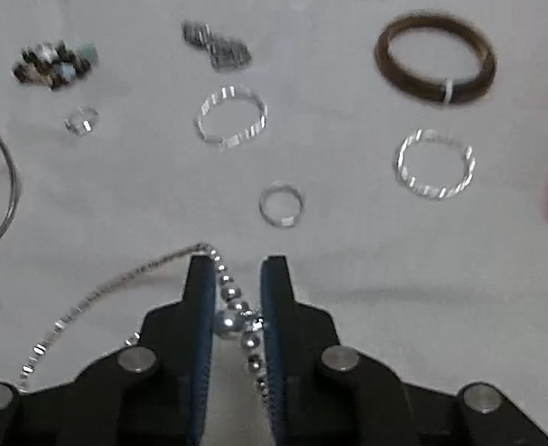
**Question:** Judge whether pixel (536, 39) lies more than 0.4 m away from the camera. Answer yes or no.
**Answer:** no

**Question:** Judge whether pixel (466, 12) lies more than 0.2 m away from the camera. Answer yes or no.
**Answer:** yes

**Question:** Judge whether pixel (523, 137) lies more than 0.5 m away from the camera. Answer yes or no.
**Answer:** no

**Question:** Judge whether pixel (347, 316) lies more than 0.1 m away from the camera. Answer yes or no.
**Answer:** yes

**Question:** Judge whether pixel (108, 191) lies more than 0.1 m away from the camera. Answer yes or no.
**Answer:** yes

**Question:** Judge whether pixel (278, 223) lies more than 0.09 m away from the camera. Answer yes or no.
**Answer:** yes

